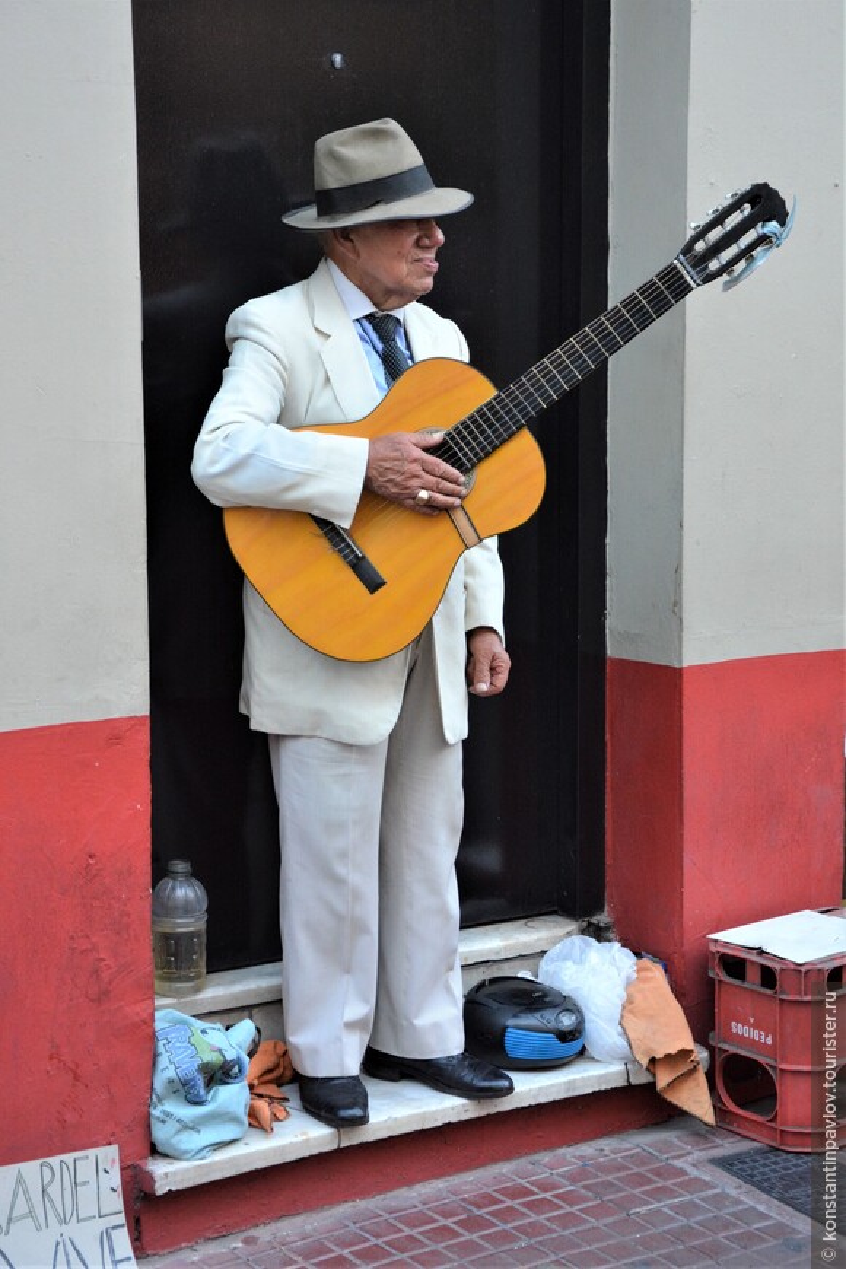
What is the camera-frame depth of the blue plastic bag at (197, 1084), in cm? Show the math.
Opposite edges: (180, 1011), (180, 1160)
Actual size across the line of sight ≈ 31.3 cm
Size in the image = 1160 - 1011 = 149 px
Focal length ≈ 1590 px
Depth = focal length × actual size / size in the image = 1590 × 31.3 / 149 = 334.0 cm
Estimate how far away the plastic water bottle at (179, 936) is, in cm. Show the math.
Opposite edges: (179, 859), (179, 996)
Actual size across the line of sight ≈ 31.6 cm
Size in the image = 996 - 859 = 137 px
Depth = focal length × actual size / size in the image = 1590 × 31.6 / 137 = 366.7 cm
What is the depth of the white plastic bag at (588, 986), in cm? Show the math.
Opposite edges: (593, 938), (593, 1059)
Actual size across the line of sight ≈ 30.9 cm
Size in the image = 1059 - 938 = 121 px
Depth = focal length × actual size / size in the image = 1590 × 30.9 / 121 = 406.0 cm
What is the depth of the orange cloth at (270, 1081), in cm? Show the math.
Opposite edges: (274, 1039), (264, 1132)
Actual size across the line of sight ≈ 21.1 cm
Size in the image = √((274 - 264)² + (1132 - 1039)²) = 94 px
Depth = focal length × actual size / size in the image = 1590 × 21.1 / 94 = 356.9 cm
